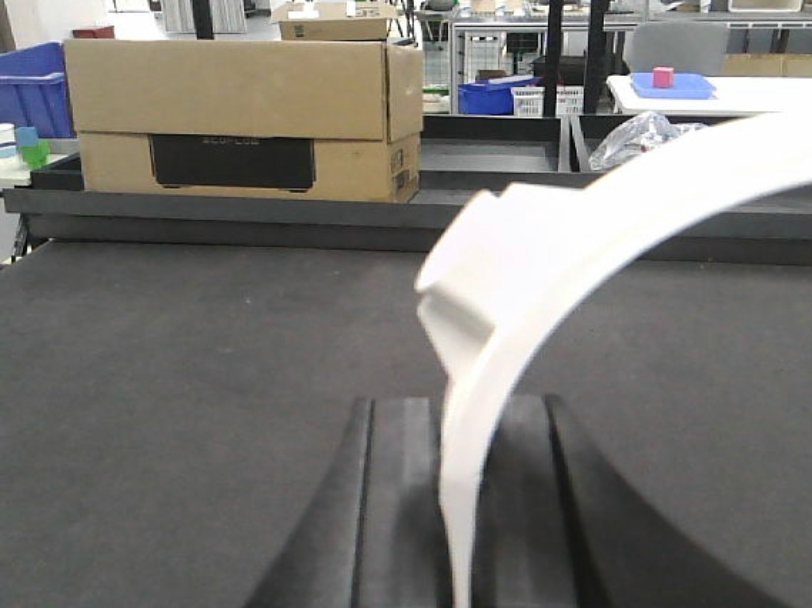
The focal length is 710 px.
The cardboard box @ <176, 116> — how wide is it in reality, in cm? 21.4 cm
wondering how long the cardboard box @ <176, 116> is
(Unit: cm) 49.4 cm
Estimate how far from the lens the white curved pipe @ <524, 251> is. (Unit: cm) 8.7 cm
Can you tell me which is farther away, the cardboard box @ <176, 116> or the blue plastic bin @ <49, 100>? the blue plastic bin
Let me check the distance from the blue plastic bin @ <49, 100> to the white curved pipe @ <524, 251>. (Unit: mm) 1773 mm
